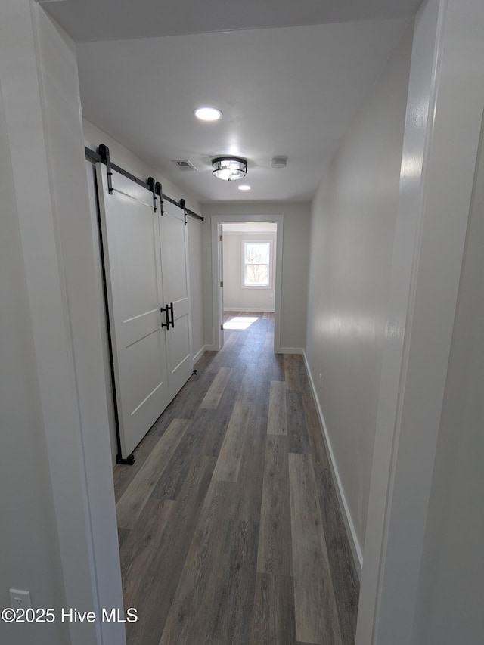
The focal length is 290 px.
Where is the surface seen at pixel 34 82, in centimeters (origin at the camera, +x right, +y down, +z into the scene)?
(-47, -54, 65)

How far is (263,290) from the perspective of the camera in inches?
336

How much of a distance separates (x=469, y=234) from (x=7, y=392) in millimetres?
1216

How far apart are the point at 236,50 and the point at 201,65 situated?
0.18m

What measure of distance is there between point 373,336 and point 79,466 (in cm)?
119

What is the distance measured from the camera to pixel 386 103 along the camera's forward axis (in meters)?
1.23

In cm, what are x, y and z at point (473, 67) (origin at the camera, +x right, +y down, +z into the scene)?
(44, -49, 55)

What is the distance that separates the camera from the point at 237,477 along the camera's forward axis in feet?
6.74

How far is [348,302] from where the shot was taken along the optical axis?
1.78 metres

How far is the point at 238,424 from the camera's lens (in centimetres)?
273

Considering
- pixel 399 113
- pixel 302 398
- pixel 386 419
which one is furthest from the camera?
pixel 302 398

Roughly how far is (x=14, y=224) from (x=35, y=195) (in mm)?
103

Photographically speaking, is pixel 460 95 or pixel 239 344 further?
pixel 239 344

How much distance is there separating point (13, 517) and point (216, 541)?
42.2 inches

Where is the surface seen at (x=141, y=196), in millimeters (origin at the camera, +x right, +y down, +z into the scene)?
(-836, -1046, 2381)

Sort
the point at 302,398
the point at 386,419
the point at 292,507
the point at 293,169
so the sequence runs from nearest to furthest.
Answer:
the point at 386,419 < the point at 292,507 < the point at 293,169 < the point at 302,398

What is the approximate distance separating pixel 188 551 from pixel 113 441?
995 millimetres

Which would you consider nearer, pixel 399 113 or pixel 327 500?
pixel 399 113

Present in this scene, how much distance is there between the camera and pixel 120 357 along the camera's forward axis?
213 centimetres

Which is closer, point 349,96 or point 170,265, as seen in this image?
point 349,96

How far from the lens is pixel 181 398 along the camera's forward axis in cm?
329

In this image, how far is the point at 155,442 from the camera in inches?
97.3

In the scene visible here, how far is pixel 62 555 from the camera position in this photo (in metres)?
0.87
